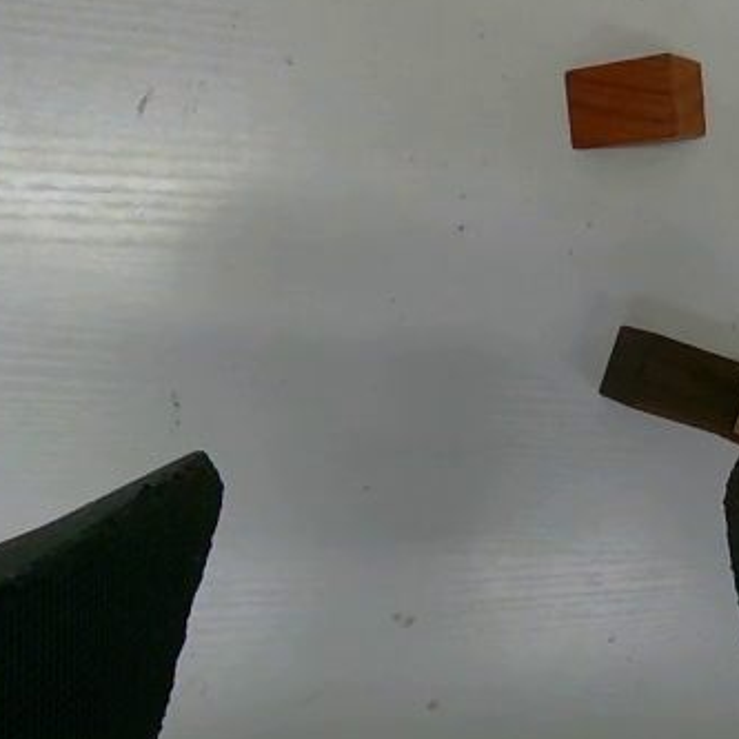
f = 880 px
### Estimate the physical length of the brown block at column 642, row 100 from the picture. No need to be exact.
0.05 metres

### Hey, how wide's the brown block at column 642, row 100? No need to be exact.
0.03 metres

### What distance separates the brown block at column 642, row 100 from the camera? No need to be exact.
0.32 metres

